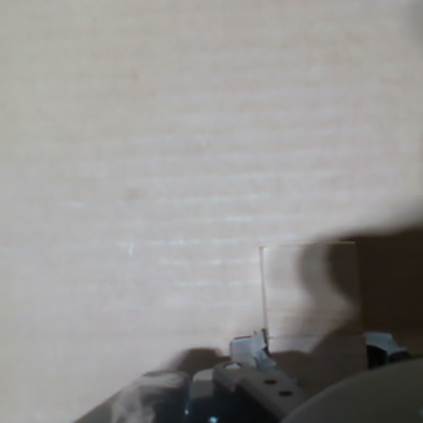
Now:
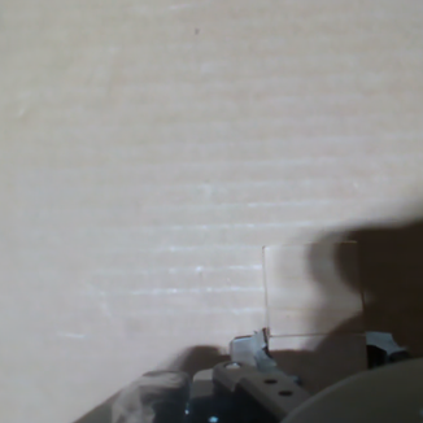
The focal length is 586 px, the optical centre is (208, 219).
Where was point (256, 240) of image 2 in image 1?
[253, 109]
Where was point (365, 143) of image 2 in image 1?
[360, 11]
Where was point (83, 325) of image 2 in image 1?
[83, 195]
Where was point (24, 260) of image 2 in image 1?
[22, 134]
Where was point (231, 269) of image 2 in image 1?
[229, 138]
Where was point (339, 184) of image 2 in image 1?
[335, 52]
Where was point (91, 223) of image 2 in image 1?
[89, 96]
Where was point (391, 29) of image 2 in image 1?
out of view
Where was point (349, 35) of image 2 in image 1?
out of view
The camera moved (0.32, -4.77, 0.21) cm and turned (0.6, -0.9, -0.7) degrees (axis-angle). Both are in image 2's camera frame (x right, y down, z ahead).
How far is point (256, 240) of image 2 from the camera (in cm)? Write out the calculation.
In image 1: (253, 109)
Lens distortion: small
Without the rotation = (253, 109) rotated by (-0.6, 0.9, 0.7) degrees = (263, 116)
Shift in y = 116 − 240 = -124 px
Pixels from centre = 116 − 219 = -103 px
Depth = (focal length × move down − pixels from centre × move ahead) / shift = (586 × (-4.77) − (-103) × 0.21) / (-124) = (-2795.22 − (-21.63)) / (-124) = -2773.59 / (-124) = 22.4 cm
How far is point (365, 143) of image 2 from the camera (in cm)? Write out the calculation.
In image 1: (360, 11)
Lens distortion: small
Without the rotation = (360, 11) rotated by (-0.6, 0.9, 0.7) degrees = (372, 19)
Shift in y = 19 − 143 = -124 px
Pixels from centre = 19 − 219 = -200 px
Depth = (focal length × move down − pixels from centre × move ahead) / shift = (586 × (-4.77) − (-200) × 0.21) / (-124) = (-2795.22 − (-42)) / (-124) = -2753.22 / (-124) = 22.2 cm
